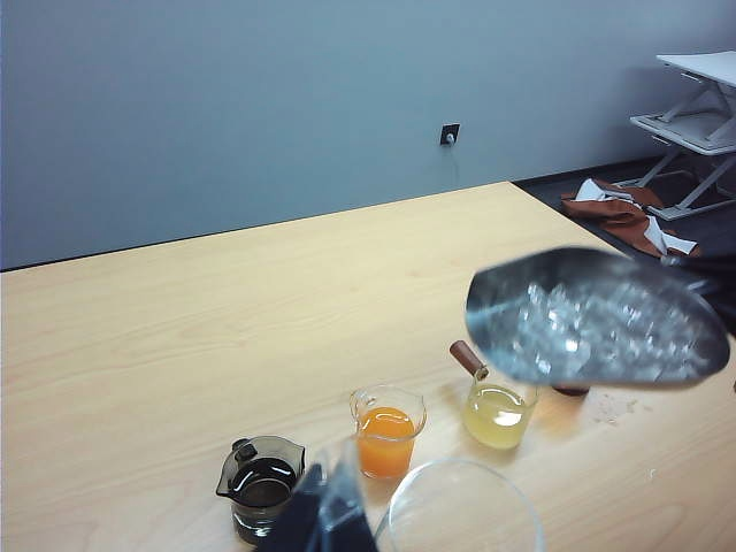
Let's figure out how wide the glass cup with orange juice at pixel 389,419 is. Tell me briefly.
Just about 57 millimeters.
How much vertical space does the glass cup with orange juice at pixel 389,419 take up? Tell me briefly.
Its top is 54 millimeters up.
